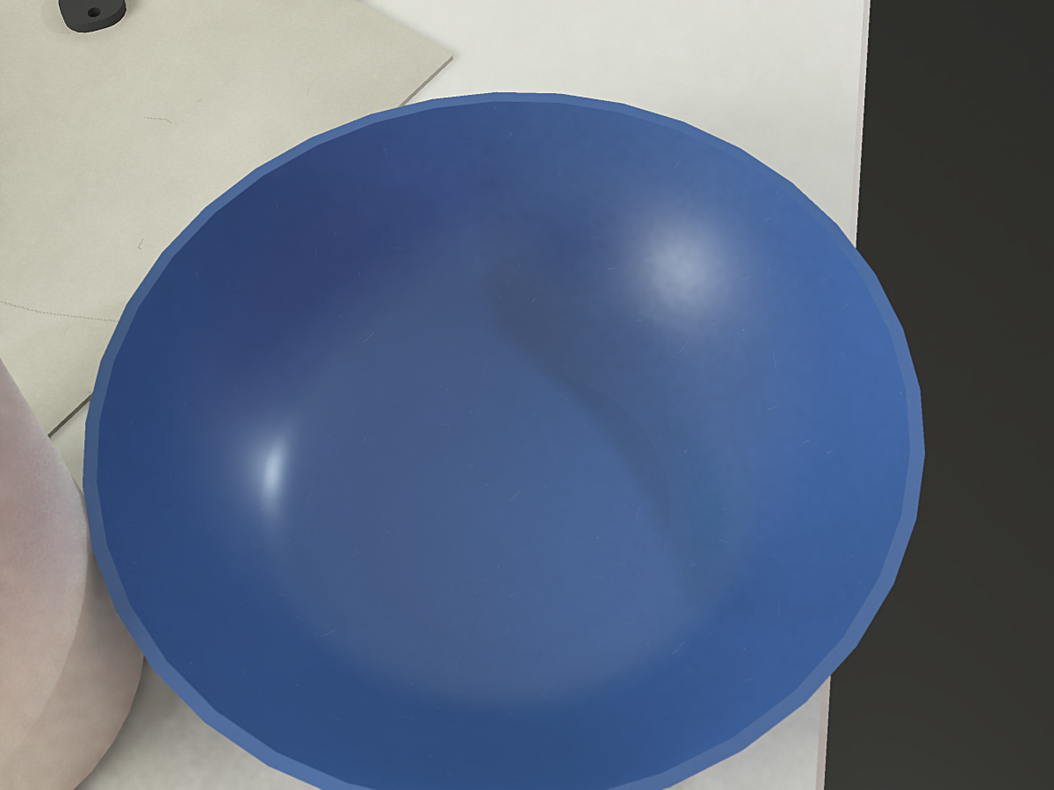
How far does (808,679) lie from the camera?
0.30m

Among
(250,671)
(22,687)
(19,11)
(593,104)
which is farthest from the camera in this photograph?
(19,11)

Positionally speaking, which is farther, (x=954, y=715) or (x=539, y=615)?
(x=954, y=715)

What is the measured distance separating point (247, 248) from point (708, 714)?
15.4 cm

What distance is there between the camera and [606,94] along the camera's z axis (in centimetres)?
44.2

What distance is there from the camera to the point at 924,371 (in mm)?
1090

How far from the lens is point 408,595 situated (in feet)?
1.18

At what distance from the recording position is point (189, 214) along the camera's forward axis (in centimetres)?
42.3

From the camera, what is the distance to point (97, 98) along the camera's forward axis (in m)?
0.45

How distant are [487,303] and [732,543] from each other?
3.50 inches

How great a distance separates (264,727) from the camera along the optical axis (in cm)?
30.7

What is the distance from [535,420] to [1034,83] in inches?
37.90

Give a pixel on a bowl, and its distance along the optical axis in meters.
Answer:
(503,451), 0.378 meters

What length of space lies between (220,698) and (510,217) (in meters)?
0.14

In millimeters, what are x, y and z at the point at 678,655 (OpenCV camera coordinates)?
(33, 57, 342)

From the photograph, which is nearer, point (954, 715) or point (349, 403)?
point (349, 403)

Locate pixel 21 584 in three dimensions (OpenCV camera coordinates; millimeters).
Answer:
(-93, 35, 287)

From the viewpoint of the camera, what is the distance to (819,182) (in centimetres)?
42.2
